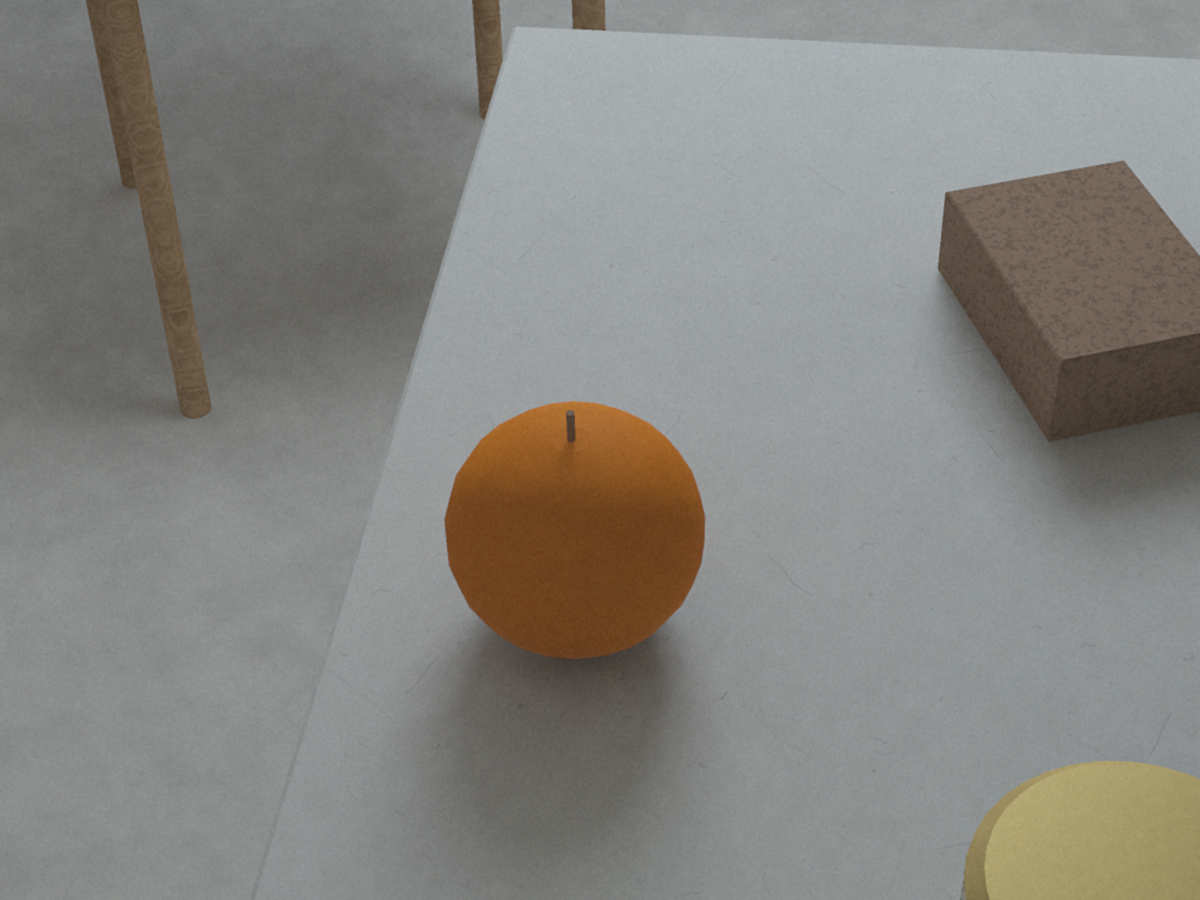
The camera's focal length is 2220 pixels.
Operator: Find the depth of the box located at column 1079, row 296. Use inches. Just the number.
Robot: 29
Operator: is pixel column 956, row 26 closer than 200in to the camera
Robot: yes
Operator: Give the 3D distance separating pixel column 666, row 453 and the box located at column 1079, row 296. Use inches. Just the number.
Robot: 7
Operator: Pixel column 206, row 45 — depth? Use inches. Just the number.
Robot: 97
